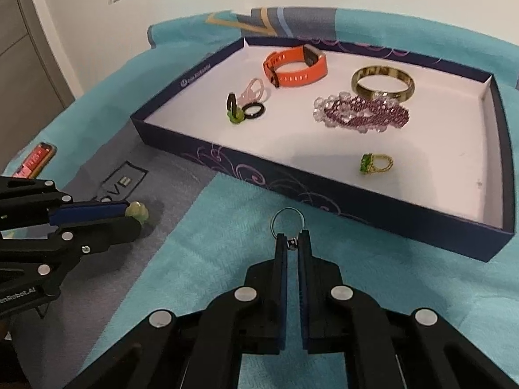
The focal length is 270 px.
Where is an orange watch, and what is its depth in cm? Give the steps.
Pixel: (316, 67)
Opposite edges: (265, 75), (326, 59)
Size in the image = √((326 − 265)² + (75 − 59)²) = 63 px
Physical size ≈ 6.2 cm
Depth = focal length × physical size ÷ size in the image = 270 × 6.2 ÷ 63 = 26.6 cm
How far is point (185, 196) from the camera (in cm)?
18.4
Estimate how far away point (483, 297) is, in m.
0.106
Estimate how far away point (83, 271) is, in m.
0.146
